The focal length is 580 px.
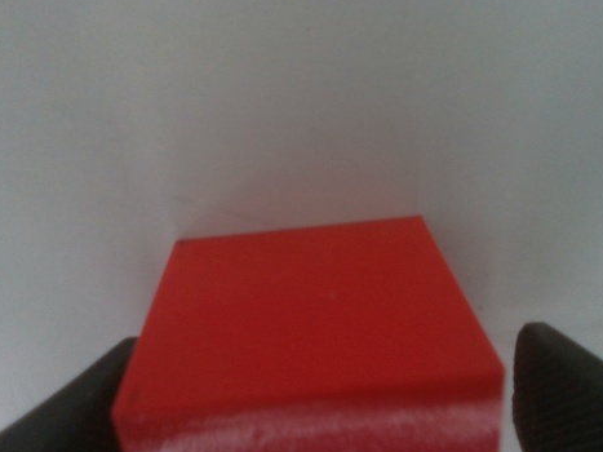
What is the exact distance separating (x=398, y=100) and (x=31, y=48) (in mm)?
66

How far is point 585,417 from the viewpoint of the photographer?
0.293 feet

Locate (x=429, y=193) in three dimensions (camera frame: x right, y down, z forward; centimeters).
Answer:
(2.7, -0.7, 12.1)

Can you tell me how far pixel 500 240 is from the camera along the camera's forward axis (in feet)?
0.42

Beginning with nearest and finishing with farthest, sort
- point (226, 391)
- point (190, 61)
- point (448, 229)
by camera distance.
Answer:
point (226, 391) < point (190, 61) < point (448, 229)

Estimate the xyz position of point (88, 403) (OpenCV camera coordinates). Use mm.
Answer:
(-33, 27, 92)

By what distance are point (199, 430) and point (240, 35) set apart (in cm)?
6.6

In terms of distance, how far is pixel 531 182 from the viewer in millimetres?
122

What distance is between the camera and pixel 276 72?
0.354 ft

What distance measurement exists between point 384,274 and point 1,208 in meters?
0.07

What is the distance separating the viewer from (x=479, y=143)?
0.389ft

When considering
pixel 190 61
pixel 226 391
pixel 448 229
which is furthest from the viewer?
pixel 448 229

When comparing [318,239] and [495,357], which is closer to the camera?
[495,357]

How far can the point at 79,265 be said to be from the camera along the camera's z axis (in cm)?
11.6

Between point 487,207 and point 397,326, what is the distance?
44 millimetres

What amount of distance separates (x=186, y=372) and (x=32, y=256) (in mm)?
47

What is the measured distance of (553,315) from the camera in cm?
13.5

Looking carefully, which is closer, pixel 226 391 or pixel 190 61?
pixel 226 391

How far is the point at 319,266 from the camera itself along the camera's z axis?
109mm

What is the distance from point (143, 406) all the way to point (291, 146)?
55 millimetres

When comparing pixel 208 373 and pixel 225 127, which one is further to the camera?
pixel 225 127

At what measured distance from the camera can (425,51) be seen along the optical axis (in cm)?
11.1

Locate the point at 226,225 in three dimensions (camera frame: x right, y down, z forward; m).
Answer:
(-0.015, 0.000, 0.117)
